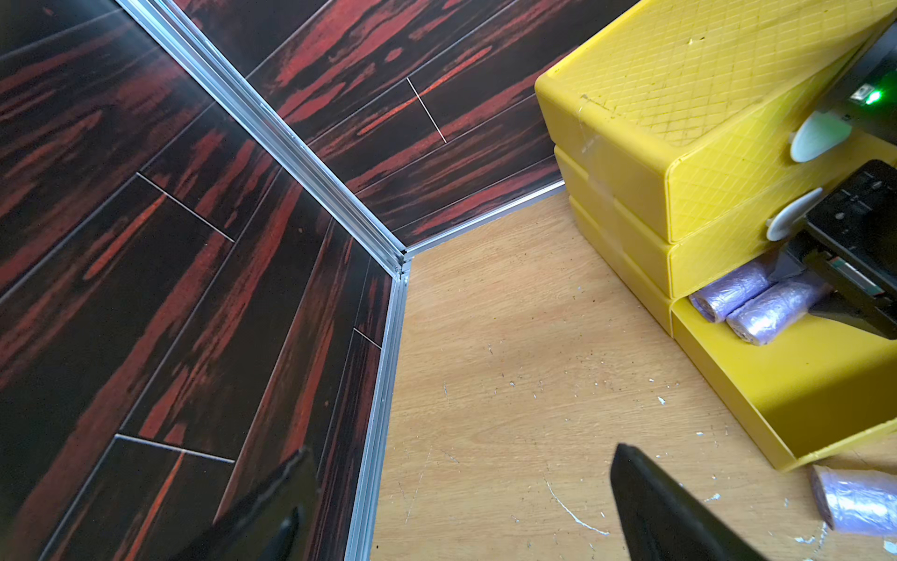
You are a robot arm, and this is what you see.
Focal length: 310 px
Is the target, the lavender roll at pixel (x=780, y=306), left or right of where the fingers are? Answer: Right.
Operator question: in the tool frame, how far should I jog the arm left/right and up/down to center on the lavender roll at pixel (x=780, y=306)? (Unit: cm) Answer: Right: 26.9 centimeters / down: 4.6 centimeters.
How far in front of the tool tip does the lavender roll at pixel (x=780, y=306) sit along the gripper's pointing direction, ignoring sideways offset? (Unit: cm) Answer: 16.4 centimeters.
